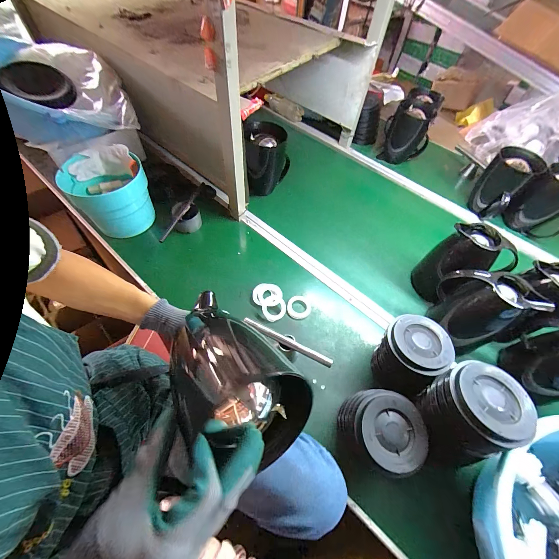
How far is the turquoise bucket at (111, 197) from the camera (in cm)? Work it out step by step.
Edge pixels: (74, 155), (149, 229)
Physical size: about 27.9 cm
Apparent size = sqrt((149 - 74)^2 + (229 - 155)^2) = 105 px
Focal length: about 260 px
Depth = focal length * physical size / apparent size = 260 * 27.9 / 105 = 69.1 cm
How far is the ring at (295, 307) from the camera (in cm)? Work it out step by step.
Edge pixels: (286, 307), (311, 307)
Physical size: about 6.2 cm
Apparent size = 311 - 286 = 25 px
Depth = focal length * physical size / apparent size = 260 * 6.2 / 25 = 64.5 cm
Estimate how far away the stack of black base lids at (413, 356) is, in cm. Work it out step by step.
Edge pixels: (433, 321), (393, 391)
Physical size: about 16.8 cm
Apparent size = sqrt((433 - 393)^2 + (391 - 321)^2) = 81 px
Depth = focal length * physical size / apparent size = 260 * 16.8 / 81 = 53.9 cm
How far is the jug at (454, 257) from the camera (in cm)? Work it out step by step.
Edge pixels: (412, 285), (513, 244)
Physical size: about 26.3 cm
Apparent size = sqrt((513 - 412)^2 + (285 - 244)^2) = 109 px
Depth = focal length * physical size / apparent size = 260 * 26.3 / 109 = 62.7 cm
